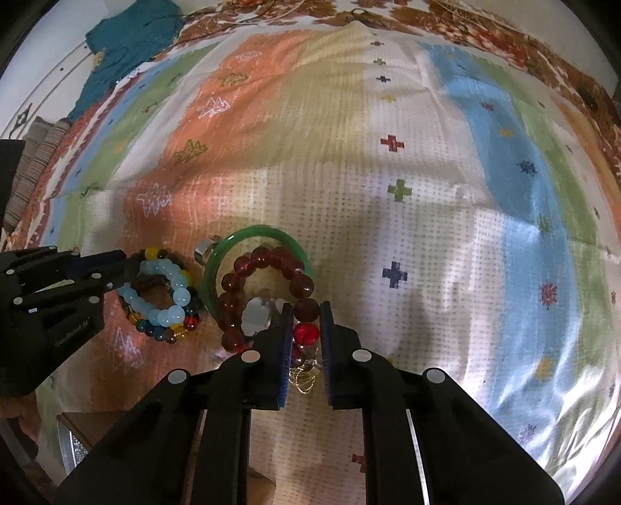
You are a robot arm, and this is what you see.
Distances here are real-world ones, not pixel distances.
What's the length of the vector from the point at <386, 113> to the point at <297, 221>?

Approximately 135mm.

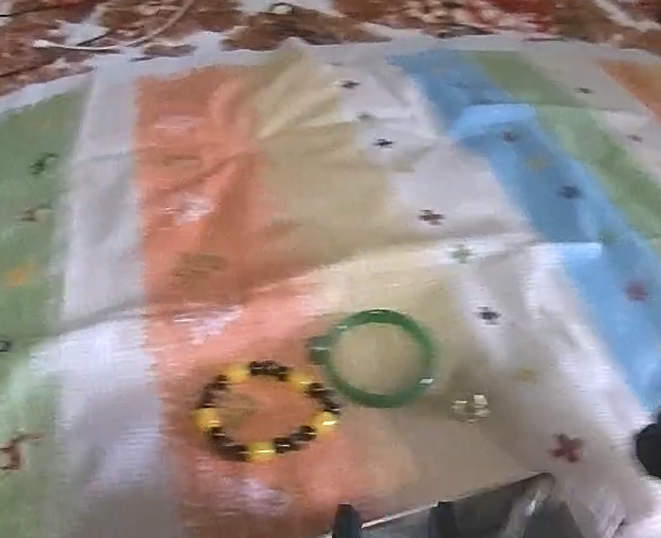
What's the length of the vector from the point at <212, 104> to the point at <22, 277>?

Approximately 278mm.

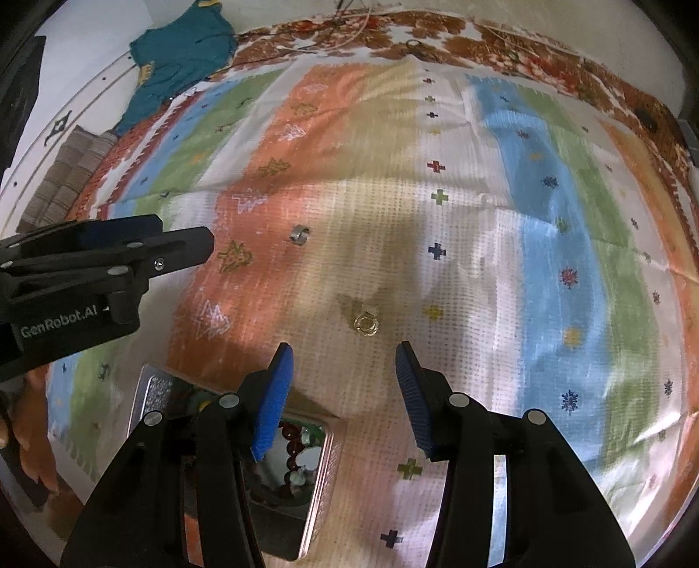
What's the length of the vector from the point at <545, 437> to the point at <357, 167>?

Approximately 269mm.

